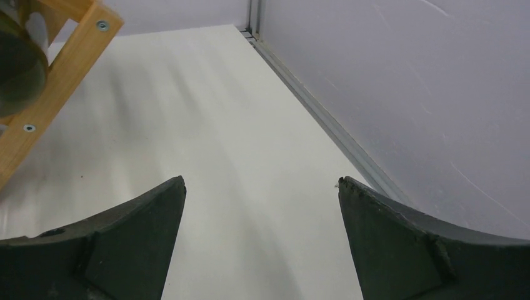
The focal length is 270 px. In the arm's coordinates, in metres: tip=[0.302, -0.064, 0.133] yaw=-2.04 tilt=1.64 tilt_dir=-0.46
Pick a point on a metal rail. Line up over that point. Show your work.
Metal rail: pixel (325, 119)
Where the gripper would land: (249, 266)
Offset right in the image ≈ 0.113 m
Offset up in the image ≈ 0.241 m
Image right, in the arm's axes = (cos(yaw), sin(yaw)) = (cos(-2.04), sin(-2.04)) = (-0.452, -0.892)
Image up, in the arm's axes = (-sin(yaw), cos(yaw)) = (0.892, -0.452)
Move = offset right · image right + offset up · image up = 0.113 · (-0.452, -0.892) + 0.241 · (0.892, -0.452) = (0.164, -0.210) m
Target = tip + move = (0.302, -0.064) + (0.164, -0.210) = (0.466, -0.274) m
Length of the move = √(0.164² + (-0.210)²) = 0.266 m
Already lined up (within 0.02 m)? 0.266 ≥ 0.02, so no
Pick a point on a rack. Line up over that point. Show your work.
Rack: pixel (62, 75)
Where the gripper would land: (249, 266)
Offset right in the image ≈ -0.146 m
Offset up in the image ≈ 0.085 m
Image right, in the arm's axes = (cos(yaw), sin(yaw)) = (cos(-2.04), sin(-2.04)) = (-0.452, -0.892)
Image up, in the arm's axes = (-sin(yaw), cos(yaw)) = (0.892, -0.452)
Move = offset right · image right + offset up · image up = -0.146 · (-0.452, -0.892) + 0.085 · (0.892, -0.452) = (0.142, 0.092) m
Target = tip + move = (0.302, -0.064) + (0.142, 0.092) = (0.444, 0.028) m
Length of the move = √(0.142² + 0.092²) = 0.169 m
Already lined up (within 0.02 m)? 0.169 ≥ 0.02, so no
